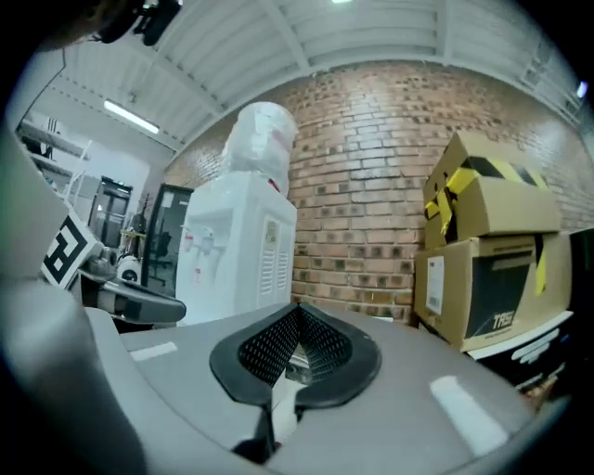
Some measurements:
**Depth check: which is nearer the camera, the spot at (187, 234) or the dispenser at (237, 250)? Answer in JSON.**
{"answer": "dispenser at (237, 250)"}

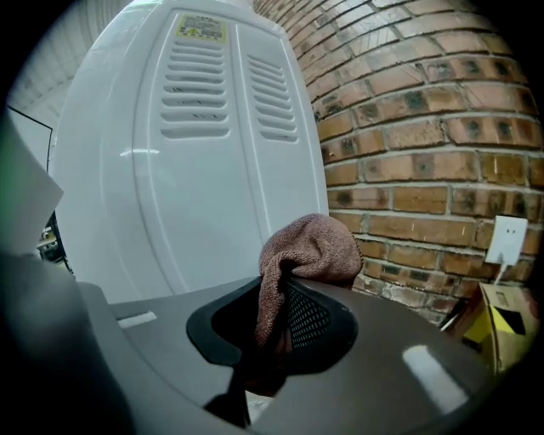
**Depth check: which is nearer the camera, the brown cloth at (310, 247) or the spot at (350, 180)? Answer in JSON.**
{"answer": "brown cloth at (310, 247)"}

